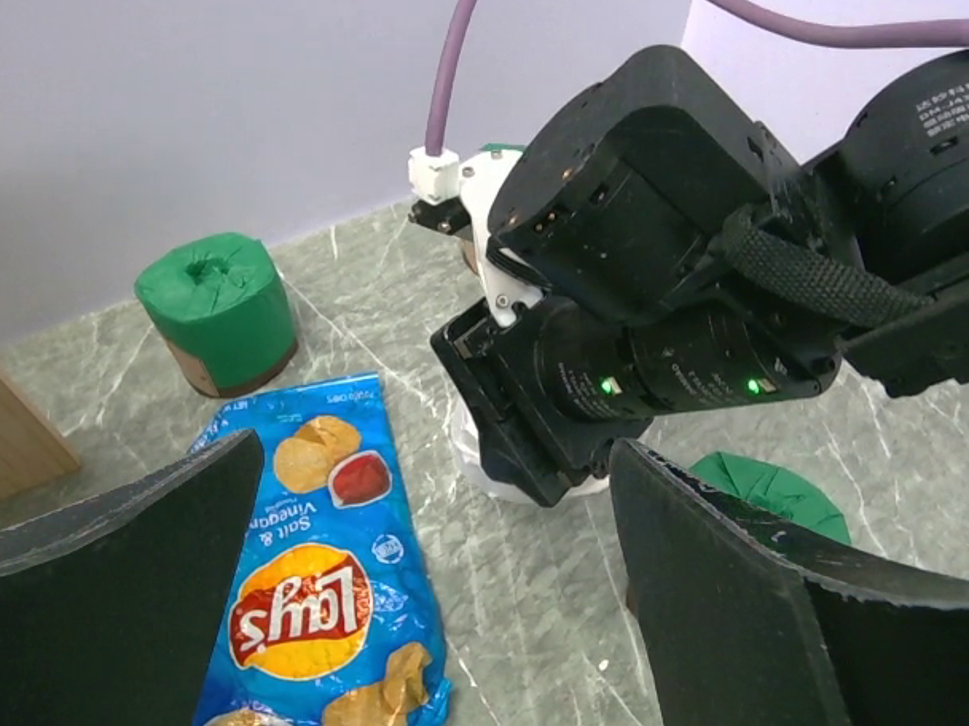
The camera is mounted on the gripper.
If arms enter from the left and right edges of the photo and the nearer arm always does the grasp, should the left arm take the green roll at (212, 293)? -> yes
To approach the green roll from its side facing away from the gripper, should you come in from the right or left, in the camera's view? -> left
